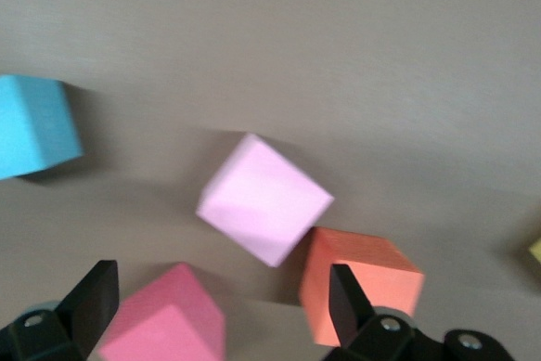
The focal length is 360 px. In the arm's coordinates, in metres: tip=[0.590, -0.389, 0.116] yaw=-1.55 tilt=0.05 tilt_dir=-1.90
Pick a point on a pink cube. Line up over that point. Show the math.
Pink cube: at (259, 199)
Where the gripper would land: (225, 236)
Gap right in the image ~ 0.021 m
Gap up in the image ~ 0.023 m
Image right, in the arm's axes = (cos(yaw), sin(yaw)) = (cos(-1.55), sin(-1.55)) = (0.021, -1.000)
Image up, in the arm's axes = (-sin(yaw), cos(yaw)) = (1.000, 0.021)
Move = gap right * image right + gap up * image up = 0.021 * (0.021, -1.000) + 0.023 * (1.000, 0.021) = (0.023, -0.021) m
New position = tip + move = (0.590, -0.389) + (0.023, -0.021) = (0.613, -0.410) m
Distance to move = sqrt(0.023**2 + (-0.021)**2) = 0.031 m
Lined up before moving (within 0.02 m)? 0.031 >= 0.02, so no
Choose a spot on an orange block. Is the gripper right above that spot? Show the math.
Orange block: at (389, 278)
Where the gripper would land: (225, 236)
Gap right in the image ~ 0.106 m
Gap up in the image ~ -0.034 m
Image right, in the arm's axes = (cos(yaw), sin(yaw)) = (cos(-1.55), sin(-1.55)) = (0.021, -1.000)
Image up, in the arm's axes = (-sin(yaw), cos(yaw)) = (1.000, 0.021)
Move = gap right * image right + gap up * image up = 0.106 * (0.021, -1.000) + (-0.034) * (1.000, 0.021) = (-0.032, -0.107) m
New position = tip + move = (0.590, -0.389) + (-0.032, -0.107) = (0.558, -0.496) m
Distance to move = sqrt((-0.032)**2 + (-0.107)**2) = 0.112 m
Lined up (within 0.02 m)? 0.112 >= 0.02, so no
